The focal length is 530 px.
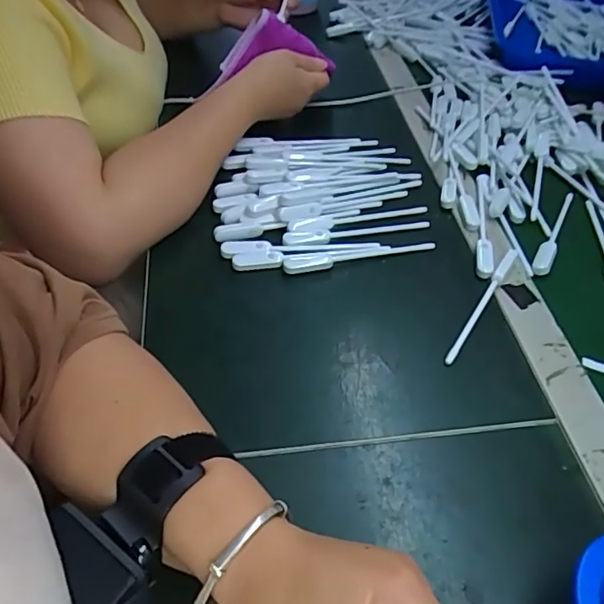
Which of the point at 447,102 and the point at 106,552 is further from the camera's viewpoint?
the point at 447,102

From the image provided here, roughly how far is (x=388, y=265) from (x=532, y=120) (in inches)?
11.68

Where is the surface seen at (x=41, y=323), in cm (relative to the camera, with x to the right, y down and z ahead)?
(-14.1, 1.2, 28.7)

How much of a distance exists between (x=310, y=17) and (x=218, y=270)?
0.569 meters

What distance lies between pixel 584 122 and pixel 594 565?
0.563 m

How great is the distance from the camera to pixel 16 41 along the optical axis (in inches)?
16.71

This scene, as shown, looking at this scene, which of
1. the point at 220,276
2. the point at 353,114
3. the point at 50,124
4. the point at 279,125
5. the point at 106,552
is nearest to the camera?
the point at 106,552

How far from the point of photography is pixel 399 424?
0.373 meters

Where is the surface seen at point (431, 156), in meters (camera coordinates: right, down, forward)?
(0.141, -0.159, 0.581)

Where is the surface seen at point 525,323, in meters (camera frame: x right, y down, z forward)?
(0.185, 0.018, 0.440)

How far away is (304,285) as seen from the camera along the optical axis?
0.454 m

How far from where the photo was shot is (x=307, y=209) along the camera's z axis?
1.625ft

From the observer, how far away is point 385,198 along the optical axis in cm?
53.5

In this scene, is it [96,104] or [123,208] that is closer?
[123,208]

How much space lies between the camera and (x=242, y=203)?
1.662ft

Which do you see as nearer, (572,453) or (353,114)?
(572,453)

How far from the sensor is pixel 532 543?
1.037 feet

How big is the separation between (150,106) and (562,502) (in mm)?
517

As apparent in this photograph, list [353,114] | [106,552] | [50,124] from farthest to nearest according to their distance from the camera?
[353,114] > [50,124] > [106,552]

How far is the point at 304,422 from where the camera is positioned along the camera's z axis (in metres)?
0.368

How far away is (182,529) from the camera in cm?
24.8

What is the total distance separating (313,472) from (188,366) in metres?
0.125

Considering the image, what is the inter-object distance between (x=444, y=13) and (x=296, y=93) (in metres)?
0.442
